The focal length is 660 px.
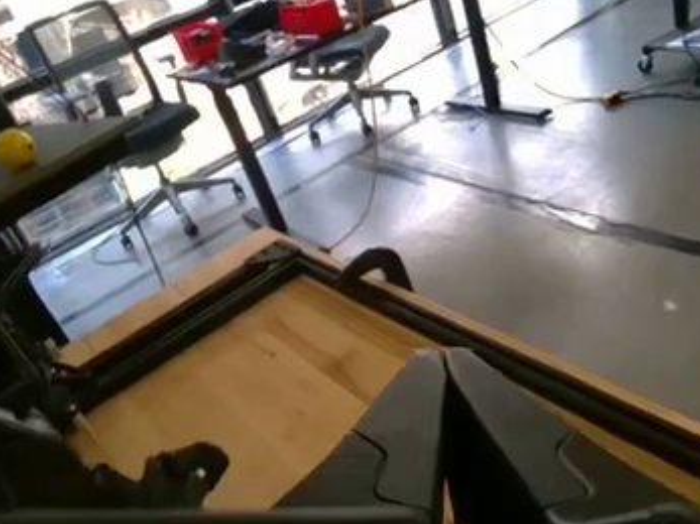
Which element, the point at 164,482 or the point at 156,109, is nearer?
the point at 164,482

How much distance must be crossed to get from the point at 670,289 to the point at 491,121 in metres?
1.751

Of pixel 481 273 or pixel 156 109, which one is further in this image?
pixel 156 109

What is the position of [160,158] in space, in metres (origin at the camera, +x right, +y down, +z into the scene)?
(-0.963, -0.531, 3.402)

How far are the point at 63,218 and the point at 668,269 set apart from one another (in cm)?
301.8

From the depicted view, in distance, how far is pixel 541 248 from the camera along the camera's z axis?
7.701 ft

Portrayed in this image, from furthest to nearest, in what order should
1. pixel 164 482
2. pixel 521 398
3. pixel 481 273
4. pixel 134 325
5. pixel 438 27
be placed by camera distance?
pixel 438 27
pixel 481 273
pixel 134 325
pixel 164 482
pixel 521 398

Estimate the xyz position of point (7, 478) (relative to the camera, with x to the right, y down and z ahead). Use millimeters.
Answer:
(-167, 106, 327)

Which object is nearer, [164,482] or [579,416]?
[164,482]

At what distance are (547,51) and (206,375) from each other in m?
3.896

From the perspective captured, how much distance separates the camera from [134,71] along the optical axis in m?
3.548

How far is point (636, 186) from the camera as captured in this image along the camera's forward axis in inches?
98.33

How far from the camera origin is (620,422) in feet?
1.603

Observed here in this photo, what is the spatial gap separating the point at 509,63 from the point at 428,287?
229.9 centimetres

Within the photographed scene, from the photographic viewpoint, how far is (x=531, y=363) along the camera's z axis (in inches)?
22.40

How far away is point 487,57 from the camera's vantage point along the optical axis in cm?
352.6

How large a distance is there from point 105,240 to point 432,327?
330.7 centimetres

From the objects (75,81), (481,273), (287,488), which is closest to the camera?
(287,488)

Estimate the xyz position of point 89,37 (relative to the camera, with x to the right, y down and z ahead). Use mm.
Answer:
(-1324, -1150, 3408)

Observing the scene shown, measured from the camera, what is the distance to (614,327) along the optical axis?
1890mm

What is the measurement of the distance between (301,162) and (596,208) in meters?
1.862

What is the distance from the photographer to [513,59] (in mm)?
4135

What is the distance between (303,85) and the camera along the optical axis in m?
4.108
